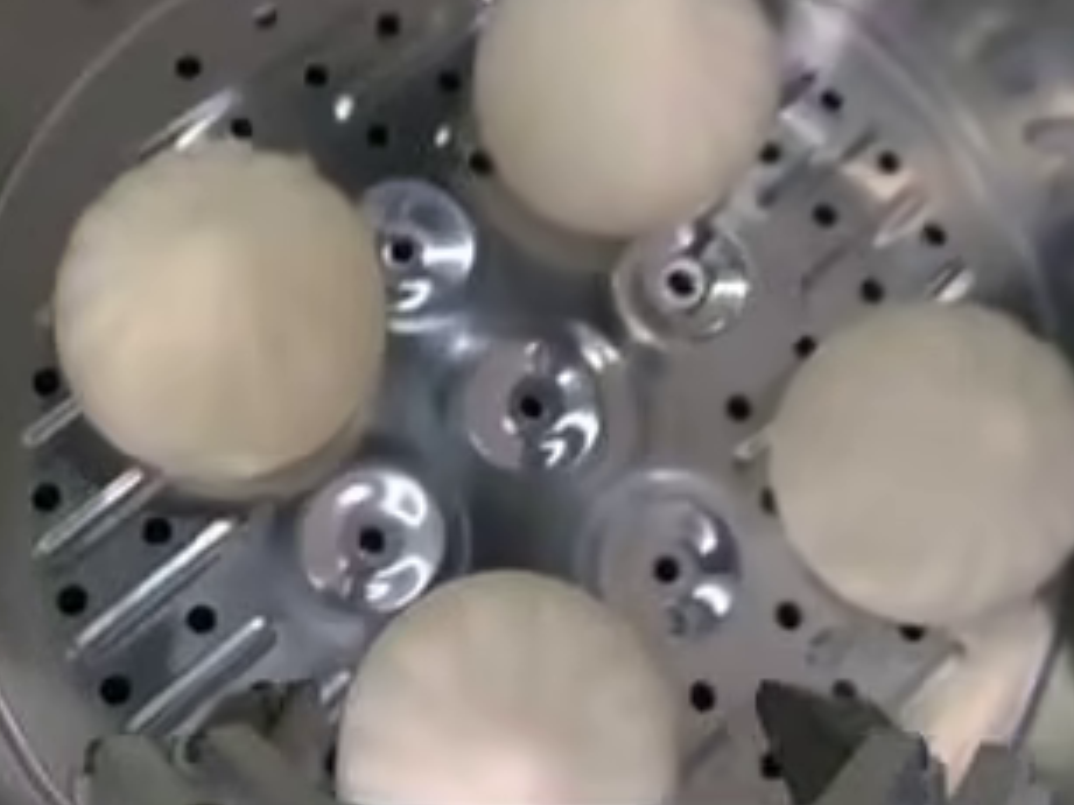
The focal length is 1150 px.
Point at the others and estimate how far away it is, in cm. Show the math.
Location: (218, 309)
Endpoints: (179, 479), (261, 150)
Span in pixels = √((261 - 179)² + (479 - 150)²) = 339 px
Real span ≈ 7.6 cm
Depth = focal length × real span / span in pixels = 1150 × 7.6 / 339 = 25.8 cm
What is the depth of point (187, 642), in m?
0.27
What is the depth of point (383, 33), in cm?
30.3
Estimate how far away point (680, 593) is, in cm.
28.0
